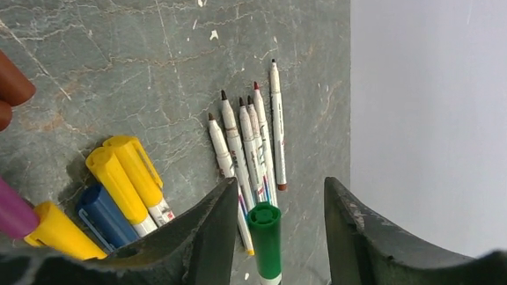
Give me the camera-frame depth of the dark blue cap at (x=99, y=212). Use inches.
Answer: Roughly 5.8 inches from the viewpoint.
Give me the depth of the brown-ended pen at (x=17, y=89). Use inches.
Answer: Roughly 4.6 inches from the viewpoint.
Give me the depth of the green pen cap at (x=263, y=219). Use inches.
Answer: Roughly 4.9 inches from the viewpoint.
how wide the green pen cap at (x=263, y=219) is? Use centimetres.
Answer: The green pen cap at (x=263, y=219): about 1.1 centimetres.
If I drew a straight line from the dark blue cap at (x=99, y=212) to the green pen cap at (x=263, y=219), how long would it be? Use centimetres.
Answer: I'd say 7.7 centimetres.
